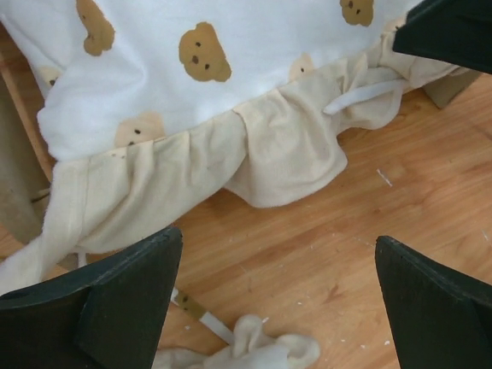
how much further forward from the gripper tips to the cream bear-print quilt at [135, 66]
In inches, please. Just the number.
4.2

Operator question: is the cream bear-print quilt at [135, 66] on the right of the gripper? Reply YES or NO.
NO

